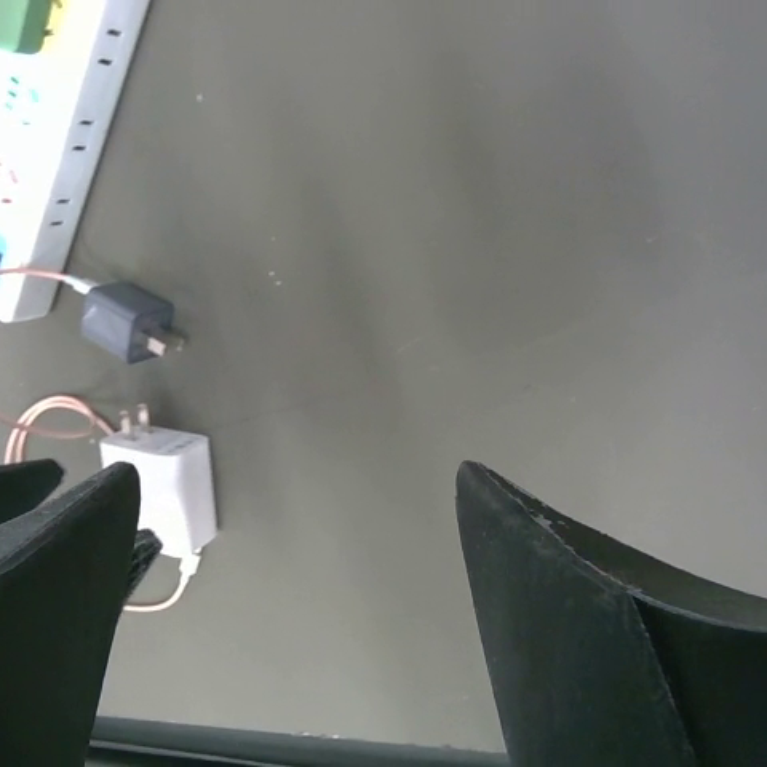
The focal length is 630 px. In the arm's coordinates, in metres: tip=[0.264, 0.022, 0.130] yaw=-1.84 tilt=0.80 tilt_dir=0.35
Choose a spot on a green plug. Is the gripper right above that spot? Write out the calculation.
Green plug: at (10, 24)
Spot straight below the gripper: (455, 375)
Gap right in the image ~ -0.178 m
Gap up in the image ~ 0.137 m
Image right, in the arm's axes = (cos(yaw), sin(yaw)) = (cos(-1.84), sin(-1.84)) = (-0.266, -0.964)
Image up, in the arm's axes = (-sin(yaw), cos(yaw)) = (0.964, -0.266)
Move = gap right * image right + gap up * image up = -0.178 * (-0.266, -0.964) + 0.137 * (0.964, -0.266) = (0.179, 0.135) m
Goal = tip + move = (0.264, 0.022) + (0.179, 0.135) = (0.443, 0.157) m
Distance to move = sqrt(0.179**2 + 0.135**2) = 0.224 m
Lined up (within 0.02 m)? 0.224 >= 0.02, so no
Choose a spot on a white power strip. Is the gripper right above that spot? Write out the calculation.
White power strip: at (27, 127)
Spot straight below the gripper: (455, 375)
Gap right in the image ~ -0.201 m
Gap up in the image ~ 0.102 m
Image right, in the arm's axes = (cos(yaw), sin(yaw)) = (cos(-1.84), sin(-1.84)) = (-0.266, -0.964)
Image up, in the arm's axes = (-sin(yaw), cos(yaw)) = (0.964, -0.266)
Move = gap right * image right + gap up * image up = -0.201 * (-0.266, -0.964) + 0.102 * (0.964, -0.266) = (0.152, 0.167) m
Goal = tip + move = (0.264, 0.022) + (0.152, 0.167) = (0.416, 0.189) m
Distance to move = sqrt(0.152**2 + 0.167**2) = 0.226 m
Lined up (within 0.02 m)? 0.226 >= 0.02, so no
